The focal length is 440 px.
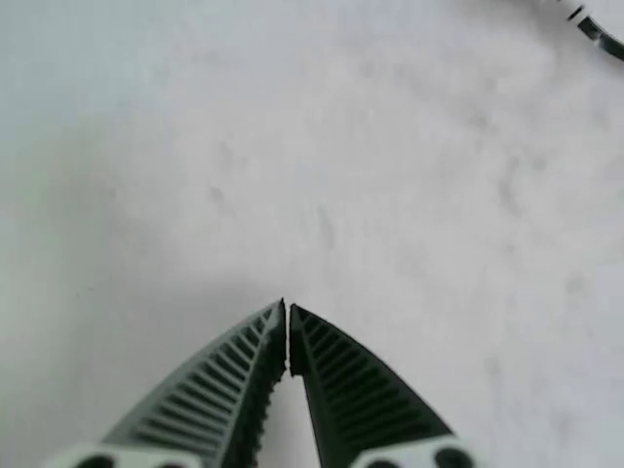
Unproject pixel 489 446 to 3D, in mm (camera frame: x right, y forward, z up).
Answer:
(51, 128, -62)

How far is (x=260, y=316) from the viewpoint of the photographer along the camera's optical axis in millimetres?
118

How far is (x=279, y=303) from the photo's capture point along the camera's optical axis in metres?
0.12

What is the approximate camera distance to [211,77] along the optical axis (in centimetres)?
16.7

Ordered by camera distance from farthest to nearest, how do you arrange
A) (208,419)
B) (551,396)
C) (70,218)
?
(70,218) > (551,396) > (208,419)

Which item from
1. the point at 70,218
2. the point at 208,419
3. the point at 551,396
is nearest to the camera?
the point at 208,419

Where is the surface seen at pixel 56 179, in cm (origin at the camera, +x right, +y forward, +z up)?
(-9.9, 17.0, 2.1)

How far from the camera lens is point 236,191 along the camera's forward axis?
0.16m

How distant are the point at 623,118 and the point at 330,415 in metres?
0.13

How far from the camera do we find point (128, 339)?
15.2 cm

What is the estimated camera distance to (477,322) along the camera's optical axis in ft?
0.44

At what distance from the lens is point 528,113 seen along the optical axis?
14.5cm

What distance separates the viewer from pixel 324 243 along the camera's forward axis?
0.15 meters

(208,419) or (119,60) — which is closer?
(208,419)

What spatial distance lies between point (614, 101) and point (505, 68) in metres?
0.04

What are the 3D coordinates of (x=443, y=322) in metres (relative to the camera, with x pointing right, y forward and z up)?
(0.040, 0.137, -0.027)

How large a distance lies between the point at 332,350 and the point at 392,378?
17mm

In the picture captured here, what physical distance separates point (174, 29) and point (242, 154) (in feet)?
0.20

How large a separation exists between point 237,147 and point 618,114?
126 mm

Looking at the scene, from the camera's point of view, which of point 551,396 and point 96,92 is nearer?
point 551,396

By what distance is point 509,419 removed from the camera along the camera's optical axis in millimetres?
129

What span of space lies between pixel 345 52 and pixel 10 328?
0.519ft

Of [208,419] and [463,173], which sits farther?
[463,173]
